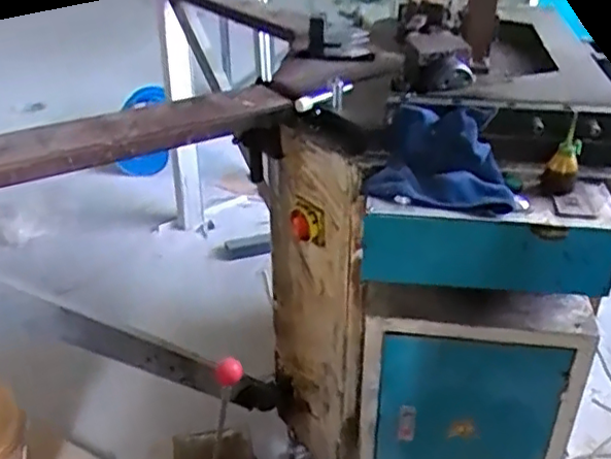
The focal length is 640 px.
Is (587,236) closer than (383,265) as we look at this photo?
Yes

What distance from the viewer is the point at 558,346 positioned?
3.261 ft

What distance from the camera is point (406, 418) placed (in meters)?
1.120

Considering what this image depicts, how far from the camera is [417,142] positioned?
0.975 metres

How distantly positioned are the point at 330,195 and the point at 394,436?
44.5cm

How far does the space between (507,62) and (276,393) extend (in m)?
0.897

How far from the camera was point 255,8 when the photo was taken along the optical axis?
2285 millimetres

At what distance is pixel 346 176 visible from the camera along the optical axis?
1046 mm

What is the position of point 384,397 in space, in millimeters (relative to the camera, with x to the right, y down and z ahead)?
(137, 290, 1114)

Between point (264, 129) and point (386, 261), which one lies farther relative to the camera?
point (264, 129)

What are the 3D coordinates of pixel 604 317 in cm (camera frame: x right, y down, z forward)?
(92.8, 27.2, 199.9)

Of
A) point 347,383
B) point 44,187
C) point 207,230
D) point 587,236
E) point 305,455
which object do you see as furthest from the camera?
point 207,230

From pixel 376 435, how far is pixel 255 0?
5.465 feet

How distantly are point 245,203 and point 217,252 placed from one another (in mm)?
364

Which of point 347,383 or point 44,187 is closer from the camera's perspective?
point 347,383

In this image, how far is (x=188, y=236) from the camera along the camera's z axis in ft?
8.419

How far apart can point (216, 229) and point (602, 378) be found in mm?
1566

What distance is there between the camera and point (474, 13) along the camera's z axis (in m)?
1.188

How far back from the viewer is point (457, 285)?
101.8 centimetres

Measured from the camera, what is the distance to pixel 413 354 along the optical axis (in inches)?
41.60

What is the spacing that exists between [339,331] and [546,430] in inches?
15.96

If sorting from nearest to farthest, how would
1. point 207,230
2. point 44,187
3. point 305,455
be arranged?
point 305,455 → point 44,187 → point 207,230

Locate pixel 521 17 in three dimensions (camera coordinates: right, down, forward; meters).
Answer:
(0.478, -0.469, 1.419)
